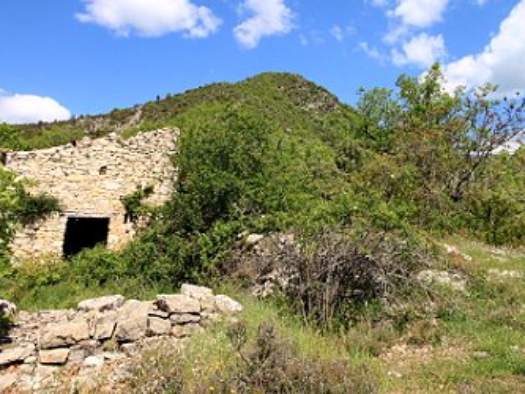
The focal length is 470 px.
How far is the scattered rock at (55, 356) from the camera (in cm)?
586.7
